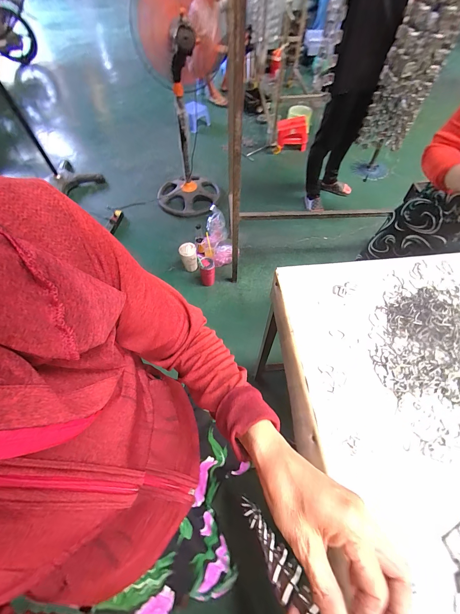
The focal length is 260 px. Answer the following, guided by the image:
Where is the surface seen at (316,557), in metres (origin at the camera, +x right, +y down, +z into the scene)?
(0.061, 0.178, 0.182)

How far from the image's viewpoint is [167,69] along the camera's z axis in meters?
1.339

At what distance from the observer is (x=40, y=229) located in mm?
183

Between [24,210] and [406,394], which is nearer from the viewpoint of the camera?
[24,210]

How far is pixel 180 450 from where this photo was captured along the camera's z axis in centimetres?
37.2

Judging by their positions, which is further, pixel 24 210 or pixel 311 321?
pixel 311 321

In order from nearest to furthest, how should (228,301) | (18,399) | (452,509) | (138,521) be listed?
(18,399) < (138,521) < (452,509) < (228,301)

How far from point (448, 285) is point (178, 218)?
163.7 cm

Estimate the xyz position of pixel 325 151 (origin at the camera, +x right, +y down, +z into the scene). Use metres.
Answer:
(0.672, -1.095, 1.798)

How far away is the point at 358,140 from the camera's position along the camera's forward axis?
153.7 centimetres

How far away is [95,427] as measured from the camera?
9.88 inches

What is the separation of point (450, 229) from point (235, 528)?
1268 millimetres

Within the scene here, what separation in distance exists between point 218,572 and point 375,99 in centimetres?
208.5

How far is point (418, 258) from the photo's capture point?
24.57 inches

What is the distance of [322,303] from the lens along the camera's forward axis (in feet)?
1.779

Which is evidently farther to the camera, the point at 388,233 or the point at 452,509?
the point at 388,233

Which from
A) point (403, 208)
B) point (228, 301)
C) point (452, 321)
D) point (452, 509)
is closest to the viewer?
point (452, 509)

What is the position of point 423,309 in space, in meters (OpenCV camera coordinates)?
(0.373, 0.004, 0.492)

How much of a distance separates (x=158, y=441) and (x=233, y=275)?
126.9cm

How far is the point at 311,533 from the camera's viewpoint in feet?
0.614

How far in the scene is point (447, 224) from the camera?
0.770 metres

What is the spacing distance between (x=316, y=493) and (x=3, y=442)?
0.209 metres

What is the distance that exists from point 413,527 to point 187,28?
69.33 inches
